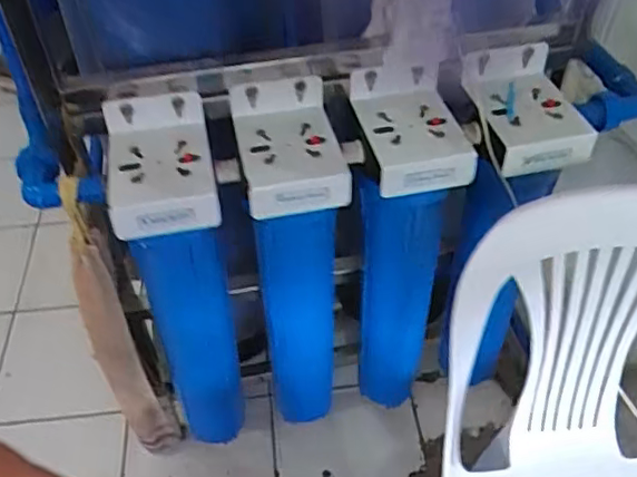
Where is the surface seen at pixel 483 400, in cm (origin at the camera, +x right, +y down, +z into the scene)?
(33.5, 32.9, 132.7)

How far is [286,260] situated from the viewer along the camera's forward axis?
100.4 cm

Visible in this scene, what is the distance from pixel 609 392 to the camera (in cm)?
88.0

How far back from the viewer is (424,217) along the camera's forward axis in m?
0.82

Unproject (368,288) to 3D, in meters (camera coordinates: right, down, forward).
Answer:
(0.077, 0.077, 1.019)

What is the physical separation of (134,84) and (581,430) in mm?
754

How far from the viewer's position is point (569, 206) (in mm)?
685

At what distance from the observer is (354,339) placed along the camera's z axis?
1.42 m

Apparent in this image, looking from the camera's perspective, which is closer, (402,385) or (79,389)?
(402,385)

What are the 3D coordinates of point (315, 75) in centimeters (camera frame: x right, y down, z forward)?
(-0.3, -18.6, 74.6)

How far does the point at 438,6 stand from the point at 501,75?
0.520 feet

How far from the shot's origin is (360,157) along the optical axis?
78.1cm

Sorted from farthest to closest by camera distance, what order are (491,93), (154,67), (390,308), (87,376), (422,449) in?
(87,376) → (422,449) → (390,308) → (491,93) → (154,67)

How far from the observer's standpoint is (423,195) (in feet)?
2.53

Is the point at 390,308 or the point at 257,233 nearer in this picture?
the point at 257,233

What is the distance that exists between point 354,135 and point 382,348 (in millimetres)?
463

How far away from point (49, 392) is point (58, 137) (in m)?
0.95

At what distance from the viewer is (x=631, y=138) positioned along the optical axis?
1.22 m

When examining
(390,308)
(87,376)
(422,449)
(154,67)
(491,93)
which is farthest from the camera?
(87,376)

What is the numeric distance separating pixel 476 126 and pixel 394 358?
0.46m

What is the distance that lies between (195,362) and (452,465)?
0.40 m

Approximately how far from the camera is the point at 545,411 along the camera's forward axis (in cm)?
90.2

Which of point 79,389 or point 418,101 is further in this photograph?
point 79,389
